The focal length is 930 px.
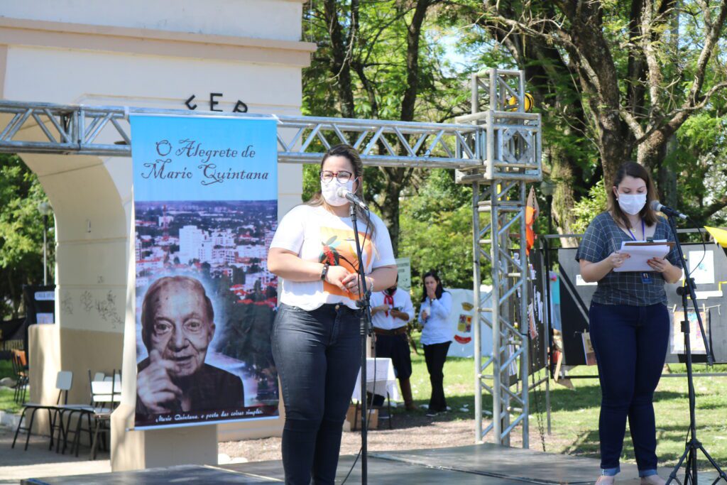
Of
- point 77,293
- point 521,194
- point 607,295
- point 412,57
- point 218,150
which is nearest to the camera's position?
point 607,295

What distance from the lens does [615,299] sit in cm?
493

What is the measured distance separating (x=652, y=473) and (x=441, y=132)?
4.32m

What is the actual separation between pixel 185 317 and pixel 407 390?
5.77m

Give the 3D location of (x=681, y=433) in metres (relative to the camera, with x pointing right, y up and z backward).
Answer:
(3.46, -2.07, -10.08)

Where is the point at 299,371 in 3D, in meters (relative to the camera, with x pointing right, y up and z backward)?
(-0.27, -0.55, -3.92)

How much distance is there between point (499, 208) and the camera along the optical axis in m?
9.12

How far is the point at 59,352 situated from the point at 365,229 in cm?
870

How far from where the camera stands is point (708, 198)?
84.9 feet

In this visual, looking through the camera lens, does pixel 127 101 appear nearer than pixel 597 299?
No

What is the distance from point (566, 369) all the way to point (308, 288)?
7.27 m

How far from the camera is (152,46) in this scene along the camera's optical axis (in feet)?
33.0

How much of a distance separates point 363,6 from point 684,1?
5.63 m

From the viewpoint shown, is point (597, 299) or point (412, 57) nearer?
point (597, 299)

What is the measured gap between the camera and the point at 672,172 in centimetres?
1850

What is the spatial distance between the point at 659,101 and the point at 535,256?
16.0 feet

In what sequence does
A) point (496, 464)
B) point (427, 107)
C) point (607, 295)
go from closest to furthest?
point (607, 295) → point (496, 464) → point (427, 107)

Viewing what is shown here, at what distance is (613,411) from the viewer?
16.4 feet

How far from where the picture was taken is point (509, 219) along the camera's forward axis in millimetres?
9633

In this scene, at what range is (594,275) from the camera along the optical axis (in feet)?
16.2

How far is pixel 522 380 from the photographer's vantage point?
912 centimetres

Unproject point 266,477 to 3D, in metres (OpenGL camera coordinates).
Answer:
(-0.61, -1.48, -5.83)

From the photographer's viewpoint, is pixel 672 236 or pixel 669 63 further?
pixel 669 63
